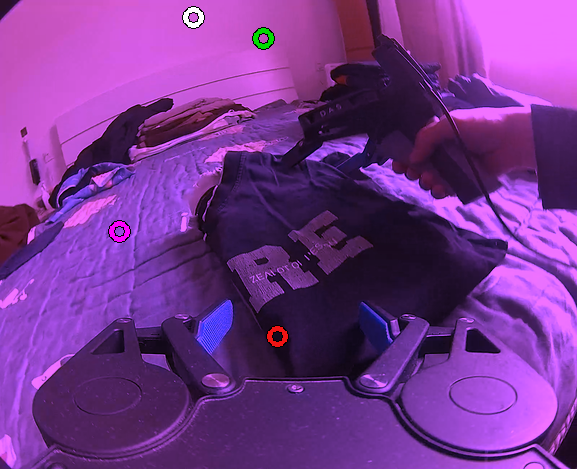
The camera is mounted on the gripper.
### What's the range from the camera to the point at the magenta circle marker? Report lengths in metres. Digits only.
0.461

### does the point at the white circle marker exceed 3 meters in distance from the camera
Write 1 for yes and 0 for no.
0

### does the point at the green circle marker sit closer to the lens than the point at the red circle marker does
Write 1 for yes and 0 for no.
0

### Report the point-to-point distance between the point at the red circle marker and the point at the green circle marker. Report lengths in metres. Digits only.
2.103

